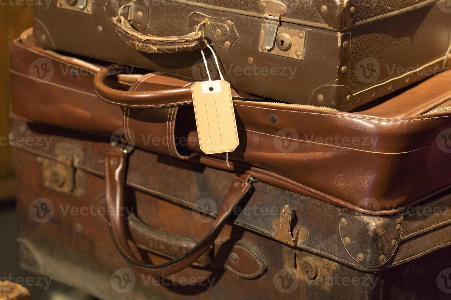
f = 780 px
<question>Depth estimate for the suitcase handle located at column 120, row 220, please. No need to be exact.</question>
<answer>approx. 123 cm</answer>
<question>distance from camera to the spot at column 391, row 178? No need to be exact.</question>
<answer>approx. 100 cm</answer>
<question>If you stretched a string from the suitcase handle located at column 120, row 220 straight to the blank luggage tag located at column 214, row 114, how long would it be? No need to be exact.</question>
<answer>approx. 27 cm</answer>
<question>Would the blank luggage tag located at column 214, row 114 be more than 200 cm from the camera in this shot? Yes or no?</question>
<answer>no</answer>
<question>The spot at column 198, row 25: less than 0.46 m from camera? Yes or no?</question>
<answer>no</answer>
